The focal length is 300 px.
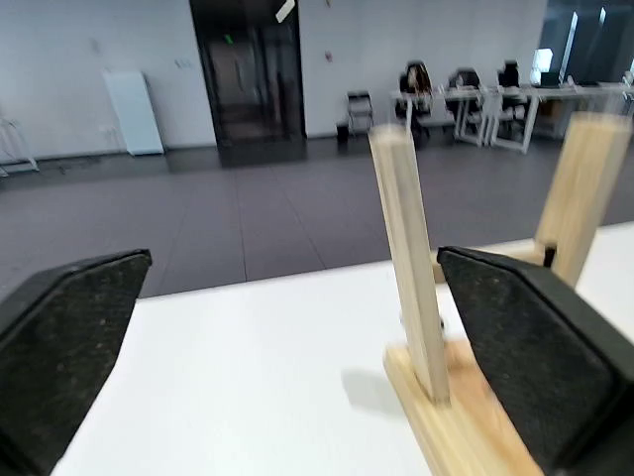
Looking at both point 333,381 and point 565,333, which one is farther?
point 333,381

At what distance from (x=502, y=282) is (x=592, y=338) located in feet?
0.07

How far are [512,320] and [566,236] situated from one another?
0.26 meters

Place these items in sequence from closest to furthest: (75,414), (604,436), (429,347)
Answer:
(604,436) < (75,414) < (429,347)

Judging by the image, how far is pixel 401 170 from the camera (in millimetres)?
208

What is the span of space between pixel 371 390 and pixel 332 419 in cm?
5.3

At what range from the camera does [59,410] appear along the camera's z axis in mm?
61

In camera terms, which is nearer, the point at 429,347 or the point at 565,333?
the point at 565,333

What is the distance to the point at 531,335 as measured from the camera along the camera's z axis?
61 mm

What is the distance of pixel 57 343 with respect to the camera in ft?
0.20

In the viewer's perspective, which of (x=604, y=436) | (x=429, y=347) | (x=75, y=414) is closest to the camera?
(x=604, y=436)

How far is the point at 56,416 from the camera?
0.195 feet

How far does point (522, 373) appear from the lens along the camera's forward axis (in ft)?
0.21

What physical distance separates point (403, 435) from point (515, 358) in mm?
251

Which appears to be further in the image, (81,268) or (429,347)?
(429,347)

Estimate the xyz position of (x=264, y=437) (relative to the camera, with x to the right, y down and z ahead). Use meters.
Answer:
(-0.045, 0.171, 0.272)

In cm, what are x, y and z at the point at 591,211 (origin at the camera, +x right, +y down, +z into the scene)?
(22.7, -3.0, 24.3)

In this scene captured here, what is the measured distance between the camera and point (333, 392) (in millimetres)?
313

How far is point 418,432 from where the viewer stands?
26.6 cm

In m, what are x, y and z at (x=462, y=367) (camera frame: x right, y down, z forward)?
(0.157, 0.125, 0.317)

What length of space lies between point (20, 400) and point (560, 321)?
0.10 meters

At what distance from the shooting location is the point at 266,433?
27.5 centimetres

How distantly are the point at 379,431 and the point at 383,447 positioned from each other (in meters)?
0.01
